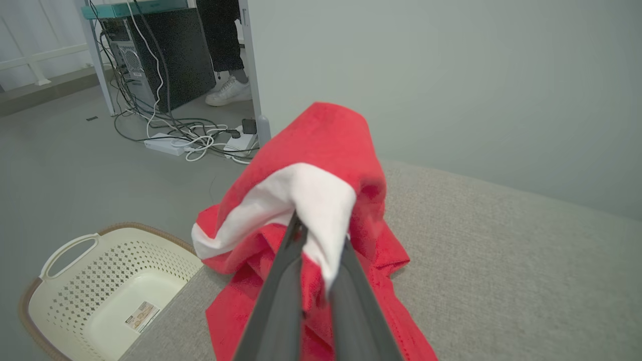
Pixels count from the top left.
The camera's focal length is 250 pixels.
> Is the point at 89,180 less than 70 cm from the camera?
Nope
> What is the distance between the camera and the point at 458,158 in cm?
Around 56.6 cm
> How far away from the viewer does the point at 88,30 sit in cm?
Around 100.4 cm
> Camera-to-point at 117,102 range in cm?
Around 130.6 cm
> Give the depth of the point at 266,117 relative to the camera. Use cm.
Around 74.3 cm
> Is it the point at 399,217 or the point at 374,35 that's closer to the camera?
The point at 399,217
